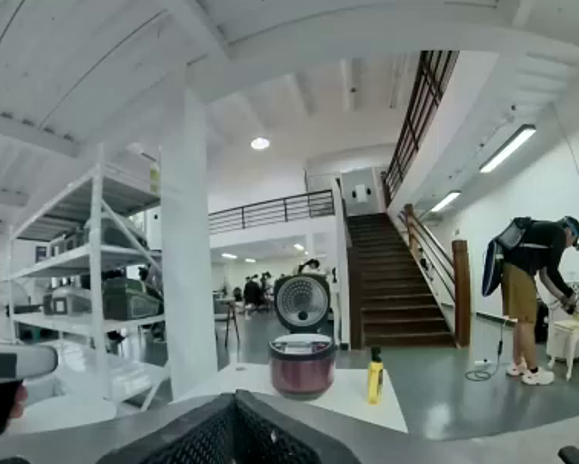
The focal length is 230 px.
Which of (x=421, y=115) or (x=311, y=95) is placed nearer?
(x=421, y=115)

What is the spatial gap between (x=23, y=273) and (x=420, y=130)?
17.503 ft

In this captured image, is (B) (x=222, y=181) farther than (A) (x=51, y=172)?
Yes

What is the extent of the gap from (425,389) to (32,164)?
5044 millimetres

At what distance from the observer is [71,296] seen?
1179 mm

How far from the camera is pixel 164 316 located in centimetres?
124.0

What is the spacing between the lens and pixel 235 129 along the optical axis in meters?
6.408

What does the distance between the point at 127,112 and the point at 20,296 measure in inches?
111.77

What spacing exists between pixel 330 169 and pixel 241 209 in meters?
2.892

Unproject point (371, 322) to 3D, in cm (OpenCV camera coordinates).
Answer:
(121.4, 124.0, 314.7)

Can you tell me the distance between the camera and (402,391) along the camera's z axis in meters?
1.664

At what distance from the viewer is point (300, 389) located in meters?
0.663

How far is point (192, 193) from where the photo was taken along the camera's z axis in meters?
1.411

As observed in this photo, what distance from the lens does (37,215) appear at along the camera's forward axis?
1146 mm

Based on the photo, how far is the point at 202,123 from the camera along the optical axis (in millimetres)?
1648

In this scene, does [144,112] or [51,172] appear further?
[51,172]

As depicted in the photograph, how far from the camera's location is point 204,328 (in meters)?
1.283

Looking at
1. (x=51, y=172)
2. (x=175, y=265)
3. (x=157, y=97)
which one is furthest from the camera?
(x=51, y=172)

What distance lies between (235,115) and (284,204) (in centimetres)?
280.2

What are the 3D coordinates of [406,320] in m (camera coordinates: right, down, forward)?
(1.692, 1.166, 3.030)

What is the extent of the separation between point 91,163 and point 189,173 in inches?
59.76

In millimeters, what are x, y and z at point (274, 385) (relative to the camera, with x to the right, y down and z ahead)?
(-31, 541, 708)

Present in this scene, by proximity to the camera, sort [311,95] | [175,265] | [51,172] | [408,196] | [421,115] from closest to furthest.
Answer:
[175,265] < [51,172] < [421,115] < [408,196] < [311,95]
